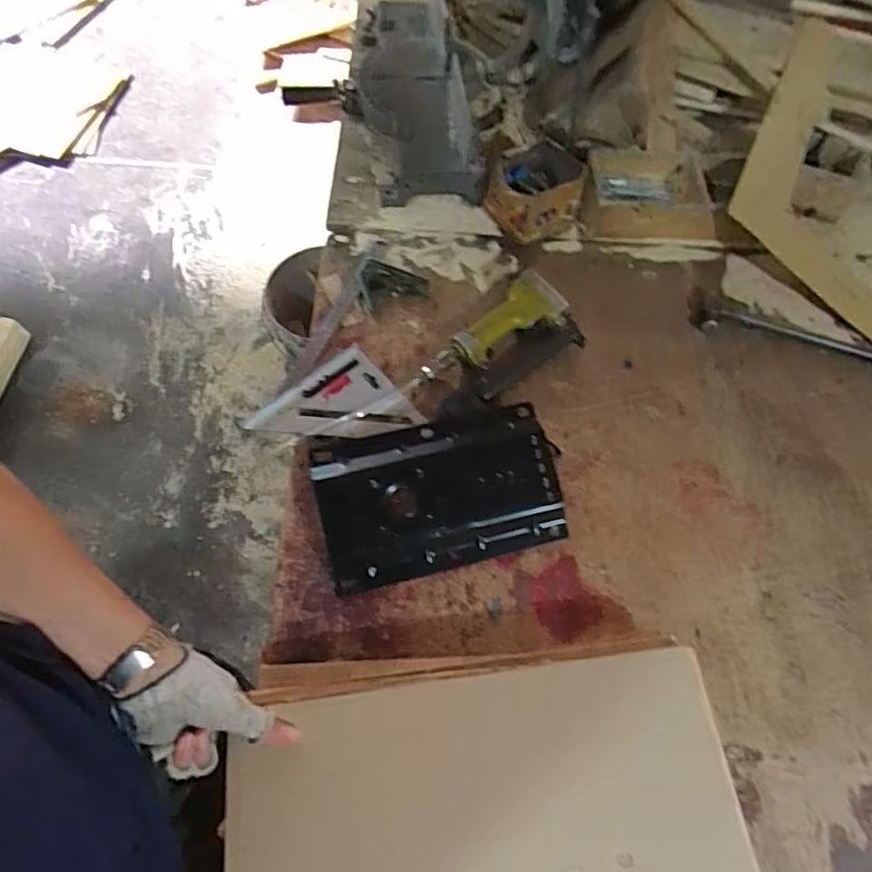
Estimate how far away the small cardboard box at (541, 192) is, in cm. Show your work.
Endpoints: (484, 194), (582, 193)
Real size: about 14.9 cm
Size in the image = sqrt((582 - 484)^2 + (194 - 193)^2) = 98 px
Focal length: about 560 px
Depth = focal length * real size / size in the image = 560 * 14.9 / 98 = 85.1 cm
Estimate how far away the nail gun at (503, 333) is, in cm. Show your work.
Endpoints: (427, 380), (563, 297)
Real size: about 20.9 cm
Size in the image = sqrt((563 - 427)^2 + (380 - 297)^2) = 159 px
Depth = focal length * real size / size in the image = 560 * 20.9 / 159 = 73.6 cm
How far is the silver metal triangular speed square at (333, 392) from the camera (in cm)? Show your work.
Endpoints: (244, 420), (425, 420)
Real size: about 22.7 cm
Size in the image = 425 - 244 = 181 px
Depth = focal length * real size / size in the image = 560 * 22.7 / 181 = 70.2 cm
